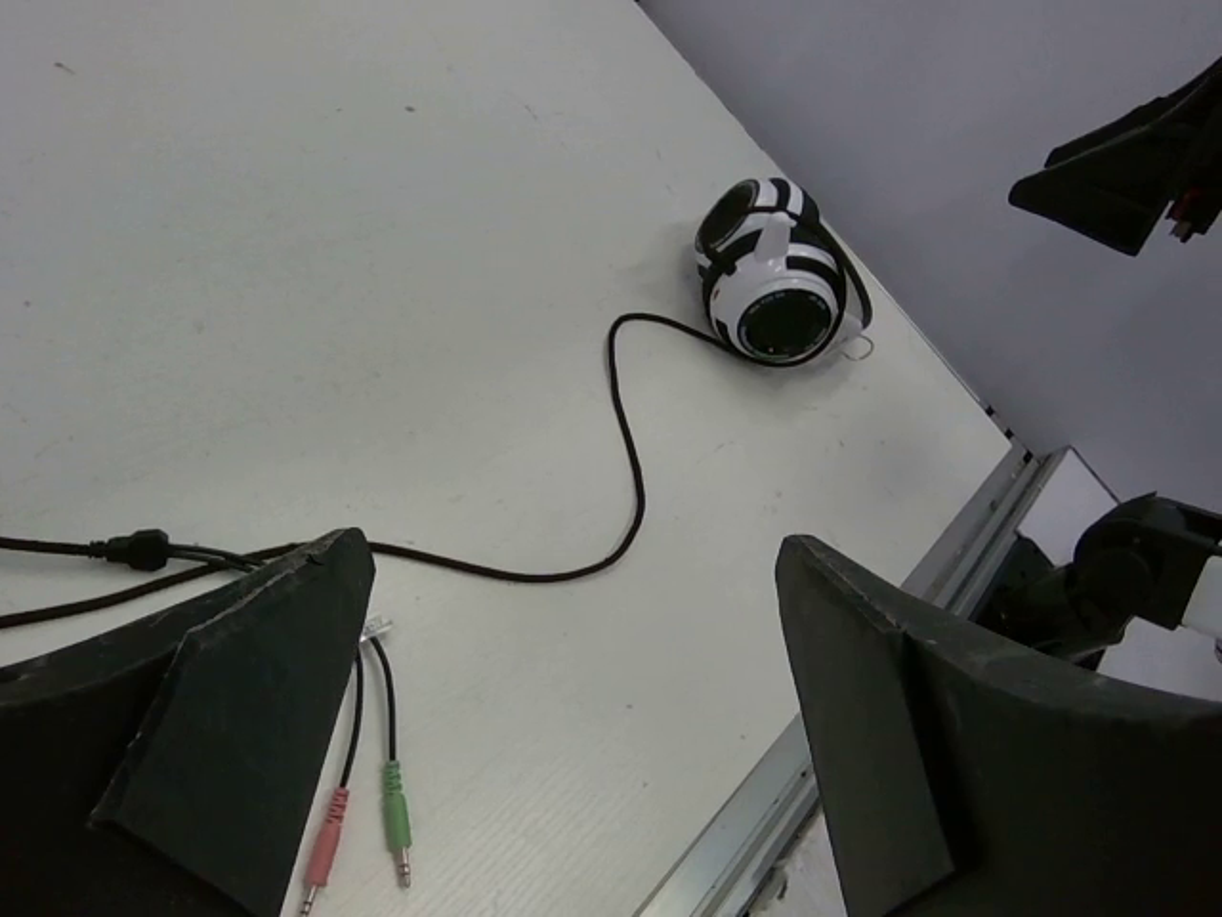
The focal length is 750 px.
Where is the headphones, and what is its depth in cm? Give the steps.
Pixel: (778, 276)
Edges: (720, 199), (821, 355)
Size in pixels = sqrt((821 - 720)**2 + (355 - 199)**2) = 186 px
Physical size ~ 13.8 cm
Depth = focal length * physical size / size in pixels = 750 * 13.8 / 186 = 55.6 cm
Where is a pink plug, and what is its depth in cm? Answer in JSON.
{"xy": [329, 835], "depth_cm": 28.7}
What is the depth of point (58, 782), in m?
0.07
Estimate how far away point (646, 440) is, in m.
0.48
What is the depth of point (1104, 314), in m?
0.70
